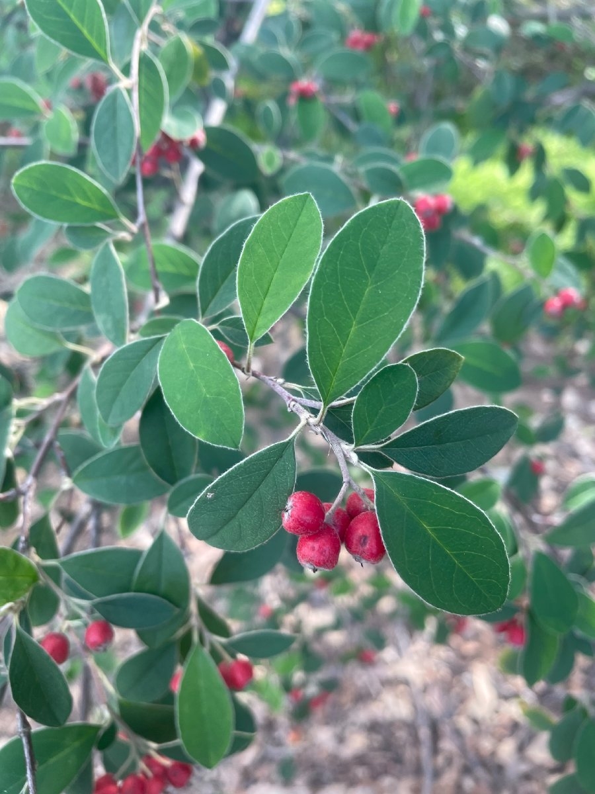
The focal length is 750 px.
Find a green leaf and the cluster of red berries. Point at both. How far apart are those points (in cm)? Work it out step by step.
Green leaf: pixel (362, 295), depth ≈ 11.4 cm
Cluster of red berries: pixel (333, 529), depth ≈ 11.6 cm
Difference across the image ≈ 3.6 cm
Depth difference = 11.6 − 11.4 = 0.2 cm
Straight-line distance = √(difference across the image² + depth difference²) = √(3.6² + 0.2²) = 3.6 cm
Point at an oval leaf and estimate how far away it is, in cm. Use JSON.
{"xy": [441, 544], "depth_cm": 11.1}
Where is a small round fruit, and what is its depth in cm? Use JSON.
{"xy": [365, 538], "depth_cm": 11.4}
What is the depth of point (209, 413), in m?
0.12
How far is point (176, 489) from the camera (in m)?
0.15
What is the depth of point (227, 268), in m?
0.15
